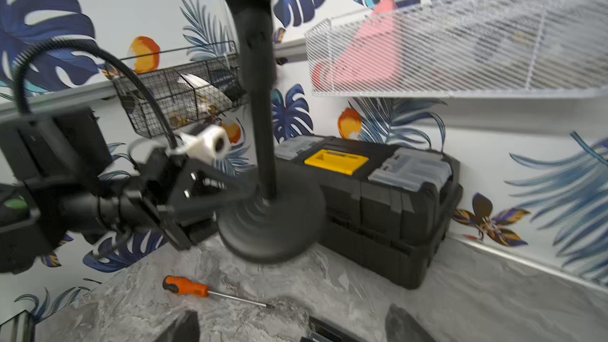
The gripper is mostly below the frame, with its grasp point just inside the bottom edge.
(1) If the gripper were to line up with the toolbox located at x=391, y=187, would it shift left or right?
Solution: Relative to the end effector, the toolbox located at x=391, y=187 falls on the right.
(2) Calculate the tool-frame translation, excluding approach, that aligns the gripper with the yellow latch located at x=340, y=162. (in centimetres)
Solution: The in-plane displacement from the gripper axis to the yellow latch located at x=340, y=162 amounts to 9.0 centimeters right and 9.5 centimeters down.
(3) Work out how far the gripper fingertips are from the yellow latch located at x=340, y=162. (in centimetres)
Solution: Straight-line range from the fingertips to the yellow latch located at x=340, y=162: 42.8 centimeters.
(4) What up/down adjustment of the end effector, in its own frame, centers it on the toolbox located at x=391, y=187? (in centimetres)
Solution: The TCP, moving up or down in the gripper frame to center on the toolbox located at x=391, y=187, needs to go 8.9 centimeters down.
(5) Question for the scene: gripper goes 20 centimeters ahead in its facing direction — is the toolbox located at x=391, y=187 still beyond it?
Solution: yes
